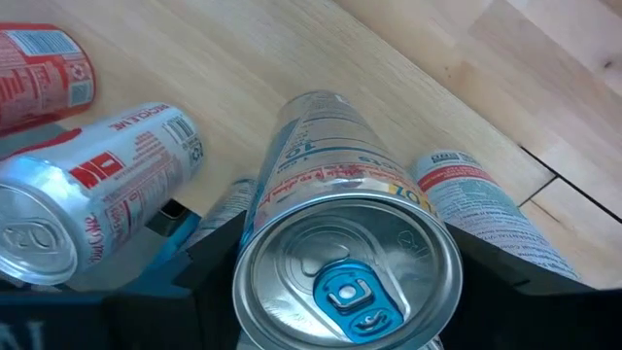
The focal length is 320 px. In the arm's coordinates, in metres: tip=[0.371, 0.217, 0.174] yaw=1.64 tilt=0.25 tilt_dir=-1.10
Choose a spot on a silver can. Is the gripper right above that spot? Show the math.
Silver can: at (340, 224)
Spot straight below the gripper: (337, 229)
Error right in the picture ~ 0.005 m
Error up in the picture ~ 0.025 m
Picture right, in the arm's axes = (cos(yaw), sin(yaw)) = (cos(1.64), sin(1.64)) = (-0.069, 0.998)
Picture up, in the arm's axes = (-sin(yaw), cos(yaw)) = (-0.998, -0.069)
Move = error right * picture right + error up * picture up = 0.005 * (-0.069, 0.998) + 0.025 * (-0.998, -0.069) = (-0.025, 0.003) m
Goal = tip + move = (0.371, 0.217) + (-0.025, 0.003) = (0.346, 0.220) m
Length of the move = sqrt((-0.025)**2 + 0.003**2) = 0.025 m
Lined up (within 0.02 m)? 0.025 >= 0.02, so no
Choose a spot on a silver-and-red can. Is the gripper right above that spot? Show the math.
Silver-and-red can: at (98, 195)
Spot straight below the gripper: (337, 229)
Error right in the picture ~ -0.111 m
Error up in the picture ~ -0.006 m (measured in the arm's xy plane; from this camera angle, the point appears above the landing spot)
Picture right, in the arm's axes = (cos(yaw), sin(yaw)) = (cos(1.64), sin(1.64)) = (-0.069, 0.998)
Picture up, in the arm's axes = (-sin(yaw), cos(yaw)) = (-0.998, -0.069)
Move = error right * picture right + error up * picture up = -0.111 * (-0.069, 0.998) + (-0.006) * (-0.998, -0.069) = (0.014, -0.110) m
Goal = tip + move = (0.371, 0.217) + (0.014, -0.110) = (0.385, 0.107) m
Length of the move = sqrt(0.014**2 + (-0.110)**2) = 0.111 m
Lined up (within 0.02 m)? 0.111 >= 0.02, so no
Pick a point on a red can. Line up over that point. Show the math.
Red can: at (44, 62)
Spot straight below the gripper: (337, 229)
Error right in the picture ~ -0.193 m
Error up in the picture ~ 0.042 m
Picture right, in the arm's axes = (cos(yaw), sin(yaw)) = (cos(1.64), sin(1.64)) = (-0.069, 0.998)
Picture up, in the arm's axes = (-sin(yaw), cos(yaw)) = (-0.998, -0.069)
Move = error right * picture right + error up * picture up = -0.193 * (-0.069, 0.998) + 0.042 * (-0.998, -0.069) = (-0.029, -0.196) m
Goal = tip + move = (0.371, 0.217) + (-0.029, -0.196) = (0.342, 0.021) m
Length of the move = sqrt((-0.029)**2 + (-0.196)**2) = 0.198 m
Lined up before the move (within 0.02 m)? 0.198 >= 0.02, so no
